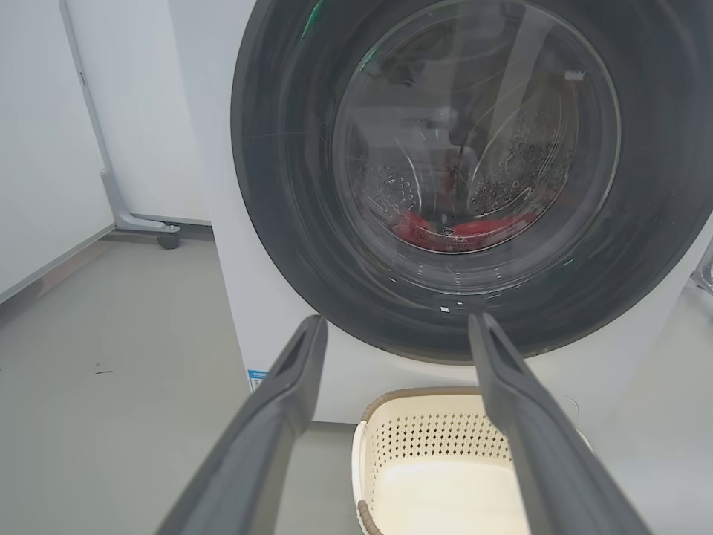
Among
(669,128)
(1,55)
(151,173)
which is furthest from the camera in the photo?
(151,173)

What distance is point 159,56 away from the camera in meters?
0.87

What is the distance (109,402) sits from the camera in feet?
2.10

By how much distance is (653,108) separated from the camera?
0.29 meters

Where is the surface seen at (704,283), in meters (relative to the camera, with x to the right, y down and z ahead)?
(0.982, 0.047, 0.931)

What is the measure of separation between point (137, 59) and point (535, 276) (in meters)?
1.01

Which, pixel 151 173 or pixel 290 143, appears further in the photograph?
pixel 151 173

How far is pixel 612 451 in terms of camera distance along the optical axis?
0.56 m

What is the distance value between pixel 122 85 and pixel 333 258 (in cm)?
88.1

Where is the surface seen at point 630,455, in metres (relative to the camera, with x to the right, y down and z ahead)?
(0.446, 0.309, 0.555)

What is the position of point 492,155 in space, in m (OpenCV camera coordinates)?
(0.148, -0.122, 0.386)

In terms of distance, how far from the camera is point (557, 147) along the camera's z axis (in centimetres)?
36.4

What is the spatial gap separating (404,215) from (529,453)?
38.5cm

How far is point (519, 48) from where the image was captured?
1.031 ft

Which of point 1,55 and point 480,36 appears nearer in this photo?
point 480,36

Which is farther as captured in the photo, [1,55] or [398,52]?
[1,55]

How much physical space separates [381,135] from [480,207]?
0.14m

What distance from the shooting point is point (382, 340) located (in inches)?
17.16

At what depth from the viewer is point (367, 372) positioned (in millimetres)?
516

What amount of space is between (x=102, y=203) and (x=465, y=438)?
44.11 inches

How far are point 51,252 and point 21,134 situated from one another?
11.43 inches

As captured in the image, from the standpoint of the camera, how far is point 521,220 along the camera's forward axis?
41.6 cm

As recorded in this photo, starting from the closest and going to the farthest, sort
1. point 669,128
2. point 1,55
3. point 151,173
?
point 669,128, point 1,55, point 151,173
